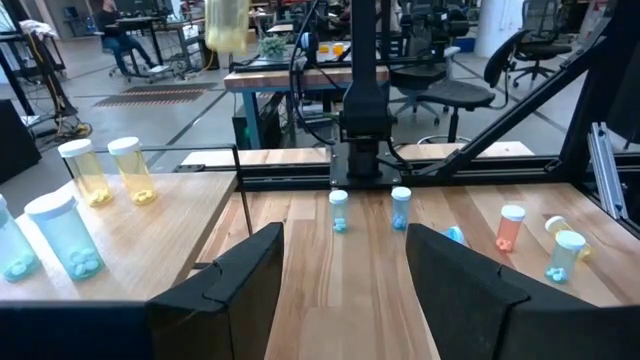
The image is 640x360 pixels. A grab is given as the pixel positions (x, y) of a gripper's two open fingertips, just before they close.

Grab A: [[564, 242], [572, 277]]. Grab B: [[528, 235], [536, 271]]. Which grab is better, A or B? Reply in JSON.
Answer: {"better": "A", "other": "misses"}

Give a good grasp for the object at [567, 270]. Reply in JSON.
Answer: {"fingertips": [[546, 242], [588, 271]]}

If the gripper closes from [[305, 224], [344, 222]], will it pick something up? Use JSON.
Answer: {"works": false, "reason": "slips"}

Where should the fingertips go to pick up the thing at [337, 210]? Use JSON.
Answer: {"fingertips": [[316, 212], [362, 212]]}

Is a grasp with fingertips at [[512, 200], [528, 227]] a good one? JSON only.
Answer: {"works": false, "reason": "misses"}

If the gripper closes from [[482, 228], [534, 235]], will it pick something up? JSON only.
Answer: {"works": true}

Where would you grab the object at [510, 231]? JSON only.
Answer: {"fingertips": [[485, 229], [531, 232]]}

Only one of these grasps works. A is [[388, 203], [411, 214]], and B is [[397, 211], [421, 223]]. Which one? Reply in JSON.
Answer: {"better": "A", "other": "finger_hits_object"}

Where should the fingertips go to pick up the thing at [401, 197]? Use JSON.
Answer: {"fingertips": [[384, 208], [415, 209]]}

